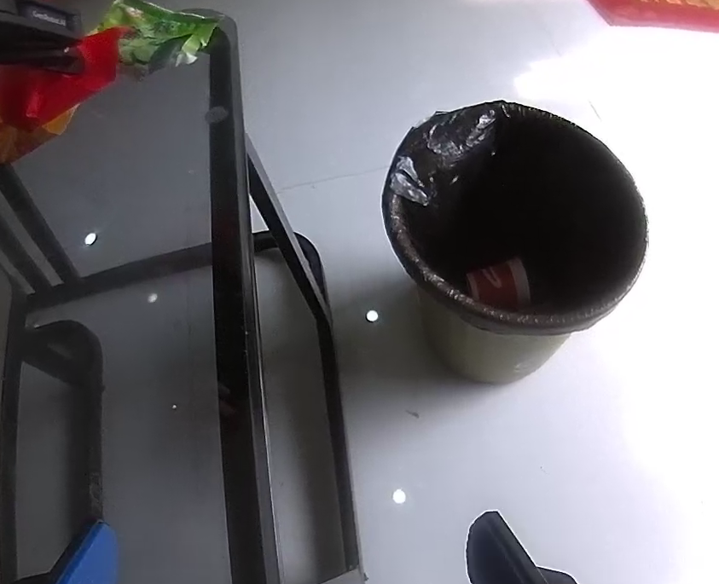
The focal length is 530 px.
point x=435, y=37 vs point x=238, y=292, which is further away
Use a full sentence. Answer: Comparing how far point x=435, y=37 and point x=238, y=292 are from the camera, the farther is point x=435, y=37.
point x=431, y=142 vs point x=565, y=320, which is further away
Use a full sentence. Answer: Comparing how far point x=431, y=142 and point x=565, y=320 are from the camera, the farther is point x=431, y=142.
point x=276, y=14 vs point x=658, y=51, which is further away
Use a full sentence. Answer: Comparing how far point x=276, y=14 and point x=658, y=51 are from the camera, the farther is point x=276, y=14.
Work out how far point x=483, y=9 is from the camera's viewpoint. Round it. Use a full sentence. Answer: As far as I can tell, point x=483, y=9 is 43 inches from the camera.
